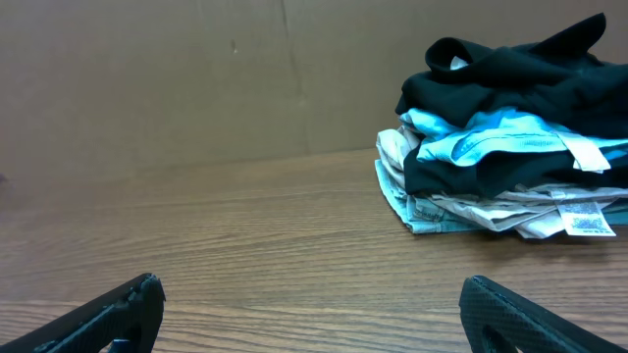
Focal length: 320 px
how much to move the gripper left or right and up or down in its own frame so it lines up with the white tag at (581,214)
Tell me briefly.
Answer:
Move the gripper 25.6 cm right and 8.8 cm down.
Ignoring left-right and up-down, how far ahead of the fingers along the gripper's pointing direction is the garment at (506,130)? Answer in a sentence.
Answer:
The approach-axis offset between the TCP and the garment at (506,130) is 22.2 cm.
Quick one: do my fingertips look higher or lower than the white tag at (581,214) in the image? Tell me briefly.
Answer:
In the image, the fingertips appear lower than the white tag at (581,214).
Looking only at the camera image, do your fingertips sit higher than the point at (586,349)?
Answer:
Yes.
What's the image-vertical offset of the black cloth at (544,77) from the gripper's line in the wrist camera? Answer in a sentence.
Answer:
Seen from the wrist camera, the black cloth at (544,77) sits off the gripper axis vertically, at 3.1 cm up.
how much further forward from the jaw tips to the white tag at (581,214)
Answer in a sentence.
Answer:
The remaining forward travel before the fingers are even with the white tag at (581,214) is 18.8 cm.
